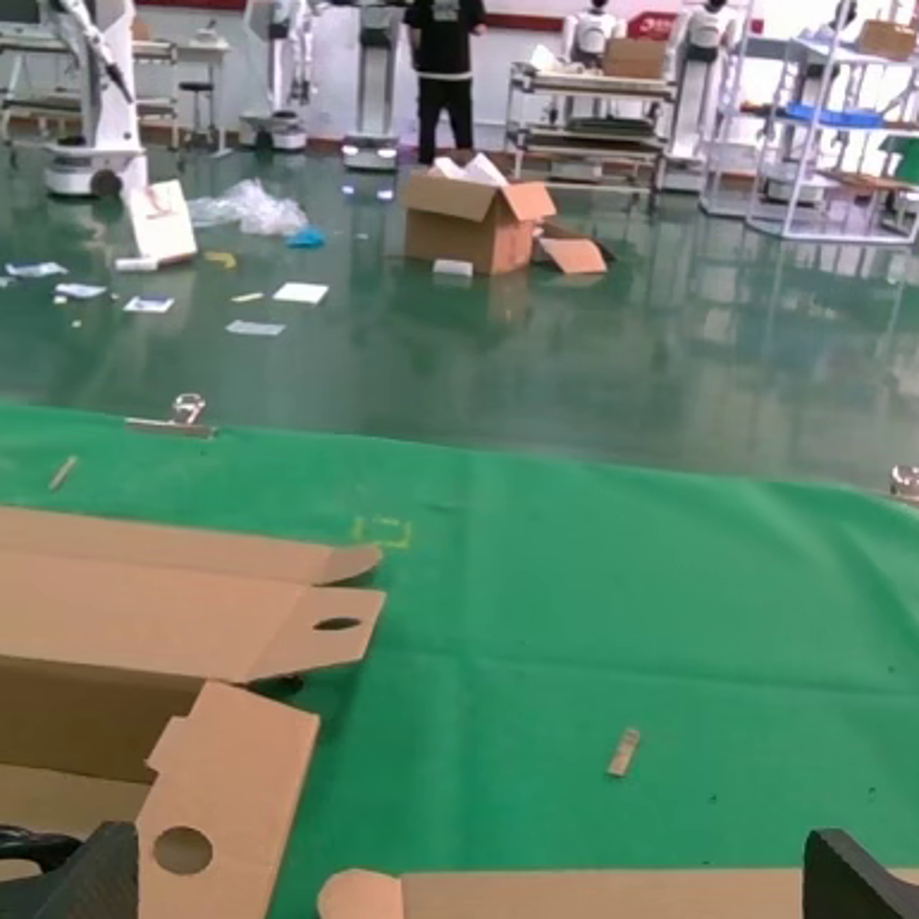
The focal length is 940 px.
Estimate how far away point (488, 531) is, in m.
0.641
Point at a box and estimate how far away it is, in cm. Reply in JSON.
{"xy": [476, 223], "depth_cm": 400.2}
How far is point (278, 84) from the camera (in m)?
5.658
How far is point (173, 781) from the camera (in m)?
0.332
